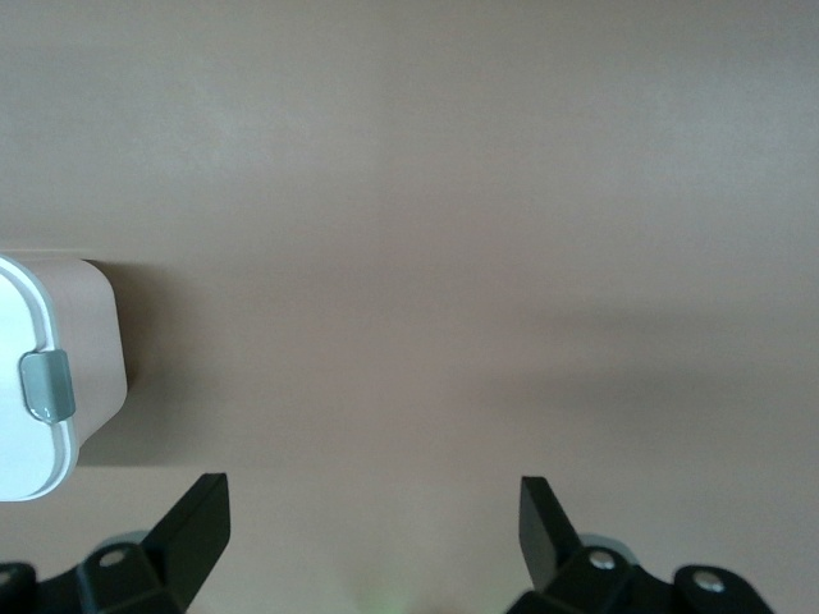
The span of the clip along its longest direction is 2.4 inches.
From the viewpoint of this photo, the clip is 16.1 inches away.
